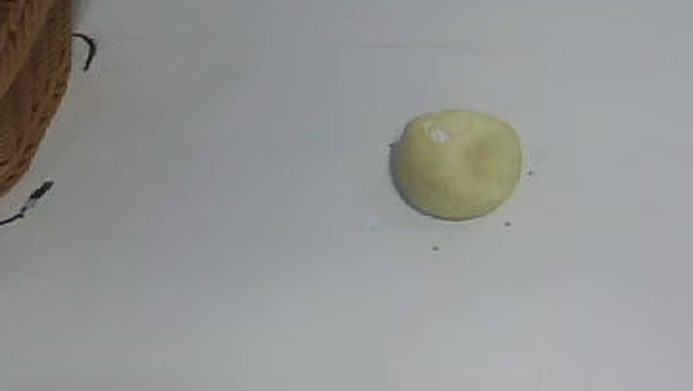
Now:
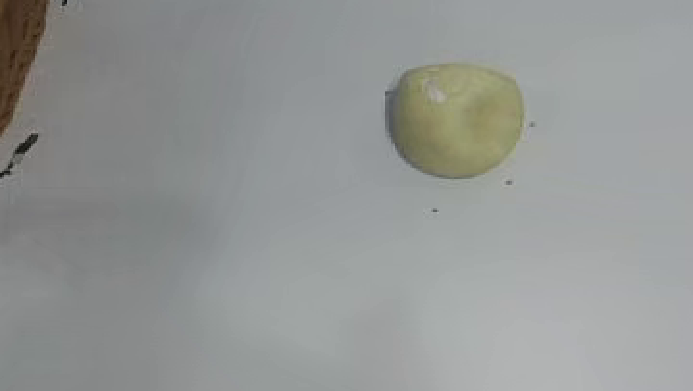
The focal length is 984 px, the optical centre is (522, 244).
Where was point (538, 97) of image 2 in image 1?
[536, 148]
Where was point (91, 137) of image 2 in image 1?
[104, 184]
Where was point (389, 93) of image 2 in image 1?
[393, 145]
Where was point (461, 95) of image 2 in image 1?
[463, 135]
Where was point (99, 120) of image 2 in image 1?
[113, 169]
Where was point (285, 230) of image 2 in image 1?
[290, 265]
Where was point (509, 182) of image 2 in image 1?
[508, 222]
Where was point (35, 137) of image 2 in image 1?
[50, 185]
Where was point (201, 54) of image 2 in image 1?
[214, 113]
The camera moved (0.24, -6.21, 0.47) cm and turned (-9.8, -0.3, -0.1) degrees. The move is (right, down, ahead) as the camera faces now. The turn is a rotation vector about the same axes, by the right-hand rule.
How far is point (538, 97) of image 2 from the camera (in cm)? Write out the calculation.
In image 1: (536, 148)
Lens distortion: small
With the camera's turn undone = (536, 148) rotated by (9.8, 0.3, 0.1) degrees = (542, -27)
Disparity in y = -27 - 97 = -124 px
Pixels from centre = -27 - 244 = -271 px
Depth = (focal length * move down - pixels from centre * move ahead) / disparity = (984 * (-6.21) - (-271) * 0.47) / (-124) = (-6110.64 - (-127.37)) / (-124) = -5983.27 / (-124) = 48.3 cm
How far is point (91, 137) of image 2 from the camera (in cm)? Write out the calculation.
In image 1: (104, 184)
Lens distortion: small
With the camera's turn undone = (104, 184) rotated by (9.8, 0.3, 0.1) degrees = (100, 11)
Disparity in y = 11 - 137 = -126 px
Pixels from centre = 11 - 244 = -233 px
Depth = (focal length * move down - pixels from centre * move ahead) / disparity = (984 * (-6.21) - (-233) * 0.47) / (-126) = (-6110.64 - (-109.51)) / (-126) = -6001.13 / (-126) = 47.6 cm
